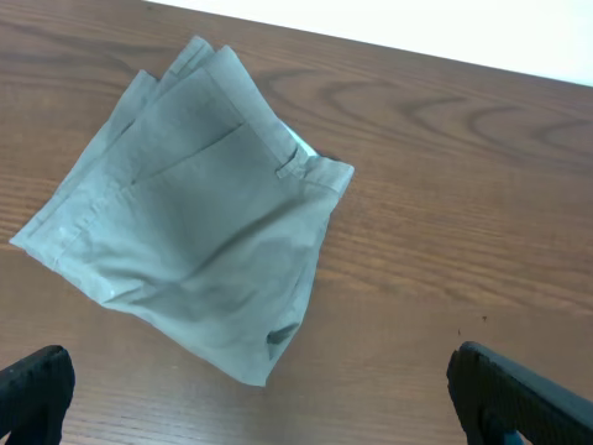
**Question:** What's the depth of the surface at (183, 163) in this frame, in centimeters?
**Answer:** 39.5 cm

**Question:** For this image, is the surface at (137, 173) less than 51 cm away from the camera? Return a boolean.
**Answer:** True

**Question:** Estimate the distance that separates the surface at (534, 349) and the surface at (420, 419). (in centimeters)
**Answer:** 16.5 cm

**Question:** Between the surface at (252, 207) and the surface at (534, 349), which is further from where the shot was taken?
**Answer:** The surface at (534, 349)

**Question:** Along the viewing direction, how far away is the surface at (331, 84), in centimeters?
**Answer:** 53.7 cm

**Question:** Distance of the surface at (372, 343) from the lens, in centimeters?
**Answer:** 43.8 cm

